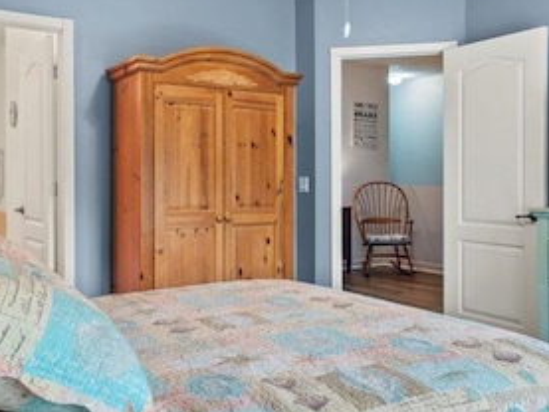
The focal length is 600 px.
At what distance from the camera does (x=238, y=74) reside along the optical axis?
369 centimetres

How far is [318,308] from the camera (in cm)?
187

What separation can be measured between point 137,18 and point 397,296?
3.44 meters

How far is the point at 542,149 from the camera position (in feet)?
11.7

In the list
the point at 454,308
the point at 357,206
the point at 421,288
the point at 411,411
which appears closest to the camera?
the point at 411,411

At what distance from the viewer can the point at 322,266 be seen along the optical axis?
4.38 m

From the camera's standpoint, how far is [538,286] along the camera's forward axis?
132 inches

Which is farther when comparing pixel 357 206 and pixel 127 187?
pixel 357 206

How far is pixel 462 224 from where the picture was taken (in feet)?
13.2

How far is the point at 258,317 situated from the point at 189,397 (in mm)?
620

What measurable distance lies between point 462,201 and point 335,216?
0.88 meters

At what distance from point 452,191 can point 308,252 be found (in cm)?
112

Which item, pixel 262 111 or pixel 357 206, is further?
pixel 357 206

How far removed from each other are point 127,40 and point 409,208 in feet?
16.2

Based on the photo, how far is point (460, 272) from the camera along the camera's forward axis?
13.3ft

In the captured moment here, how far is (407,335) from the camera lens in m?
1.55

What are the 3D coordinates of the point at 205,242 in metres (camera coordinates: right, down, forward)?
(-0.41, 0.22, 3.59)

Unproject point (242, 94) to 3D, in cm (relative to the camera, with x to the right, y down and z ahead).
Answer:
(-19, -69, 371)

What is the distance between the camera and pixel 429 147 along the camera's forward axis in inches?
304

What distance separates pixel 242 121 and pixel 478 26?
1.79m

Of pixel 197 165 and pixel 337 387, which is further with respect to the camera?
pixel 197 165

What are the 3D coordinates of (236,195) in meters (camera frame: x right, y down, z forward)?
(-0.23, -0.07, 3.70)

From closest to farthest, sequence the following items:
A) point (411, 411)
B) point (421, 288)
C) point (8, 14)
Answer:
point (411, 411) → point (8, 14) → point (421, 288)
